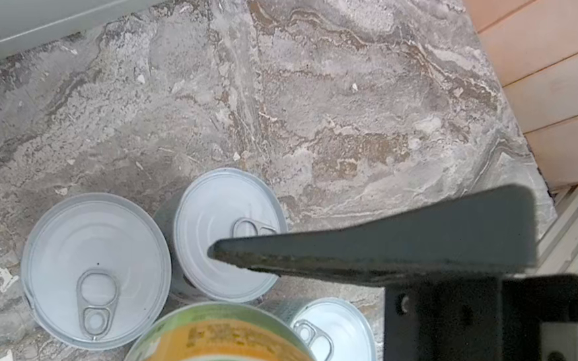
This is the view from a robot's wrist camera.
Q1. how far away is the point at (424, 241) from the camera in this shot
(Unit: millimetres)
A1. 117 mm.

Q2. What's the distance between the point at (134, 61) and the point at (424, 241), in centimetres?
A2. 25.9 cm.

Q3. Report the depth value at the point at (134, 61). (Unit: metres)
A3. 0.313 m.

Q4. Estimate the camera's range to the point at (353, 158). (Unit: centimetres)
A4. 41.1 cm.

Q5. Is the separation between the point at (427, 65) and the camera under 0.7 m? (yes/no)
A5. Yes.

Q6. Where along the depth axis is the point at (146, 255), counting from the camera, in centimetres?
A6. 22.5 cm.

